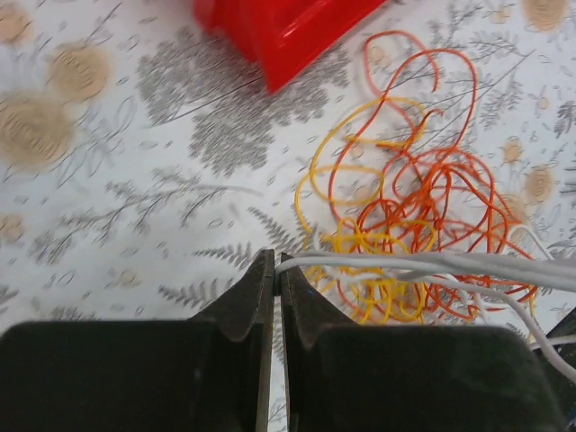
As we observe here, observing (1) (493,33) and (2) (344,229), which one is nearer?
(2) (344,229)

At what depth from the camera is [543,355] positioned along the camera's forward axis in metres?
0.298

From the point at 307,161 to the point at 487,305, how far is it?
0.185 m

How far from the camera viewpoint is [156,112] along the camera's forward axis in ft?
0.659

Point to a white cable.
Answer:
(405,263)

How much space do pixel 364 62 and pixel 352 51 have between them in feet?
0.036

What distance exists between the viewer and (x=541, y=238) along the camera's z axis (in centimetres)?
28.6

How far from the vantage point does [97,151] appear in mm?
194

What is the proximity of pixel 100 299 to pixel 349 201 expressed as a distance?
0.539 ft

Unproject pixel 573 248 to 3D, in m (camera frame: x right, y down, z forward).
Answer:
(0.249, 0.025, 0.296)

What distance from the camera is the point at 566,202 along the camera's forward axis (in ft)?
0.951

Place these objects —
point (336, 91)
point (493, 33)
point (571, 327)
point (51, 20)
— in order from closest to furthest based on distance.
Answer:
point (51, 20) < point (336, 91) < point (493, 33) < point (571, 327)

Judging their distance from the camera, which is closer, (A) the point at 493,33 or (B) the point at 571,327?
(A) the point at 493,33

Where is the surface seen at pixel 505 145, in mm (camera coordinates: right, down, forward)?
(173, -57, 269)

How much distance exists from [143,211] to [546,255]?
1.023 feet

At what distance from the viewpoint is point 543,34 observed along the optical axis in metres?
0.270

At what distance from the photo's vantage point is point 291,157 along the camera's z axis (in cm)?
22.4

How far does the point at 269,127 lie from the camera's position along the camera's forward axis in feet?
0.718
